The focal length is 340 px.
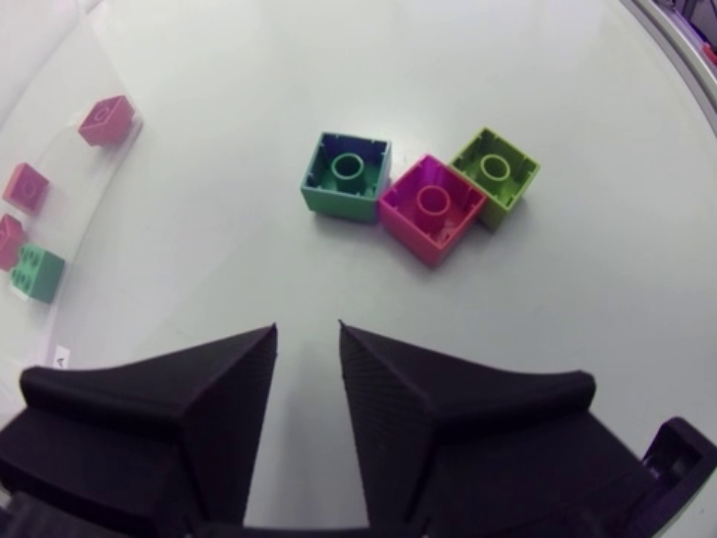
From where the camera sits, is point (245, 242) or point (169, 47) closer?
point (245, 242)

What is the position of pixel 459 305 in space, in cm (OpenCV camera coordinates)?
(4.2, 1.5, 13.6)

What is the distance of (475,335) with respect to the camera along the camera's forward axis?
13.1cm

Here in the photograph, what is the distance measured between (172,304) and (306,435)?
0.088m

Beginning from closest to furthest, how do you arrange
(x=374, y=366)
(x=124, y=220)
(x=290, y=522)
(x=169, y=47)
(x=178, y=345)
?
(x=374, y=366) → (x=290, y=522) → (x=178, y=345) → (x=124, y=220) → (x=169, y=47)

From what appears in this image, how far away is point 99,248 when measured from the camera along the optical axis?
6.24 inches

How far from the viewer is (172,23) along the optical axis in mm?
246

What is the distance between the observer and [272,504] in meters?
0.113

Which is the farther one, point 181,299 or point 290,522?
point 181,299

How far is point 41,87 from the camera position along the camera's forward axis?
0.314 ft

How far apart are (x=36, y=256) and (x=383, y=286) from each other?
0.627ft

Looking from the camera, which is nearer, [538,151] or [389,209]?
[389,209]

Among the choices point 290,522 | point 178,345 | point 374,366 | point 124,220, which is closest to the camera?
point 374,366

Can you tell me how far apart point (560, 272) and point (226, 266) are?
0.155 metres

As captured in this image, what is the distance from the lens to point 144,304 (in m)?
0.145

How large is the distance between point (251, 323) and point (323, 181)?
70mm

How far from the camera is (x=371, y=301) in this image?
0.139m

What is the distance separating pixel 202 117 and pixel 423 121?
0.451 ft

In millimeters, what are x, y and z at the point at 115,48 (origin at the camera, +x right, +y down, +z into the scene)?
(-266, -249, 248)

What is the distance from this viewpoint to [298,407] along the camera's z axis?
127 mm

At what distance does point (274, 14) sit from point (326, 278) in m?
0.240

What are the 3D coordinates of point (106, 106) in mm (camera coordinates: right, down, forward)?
(-156, -102, 152)

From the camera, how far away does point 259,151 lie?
169 mm
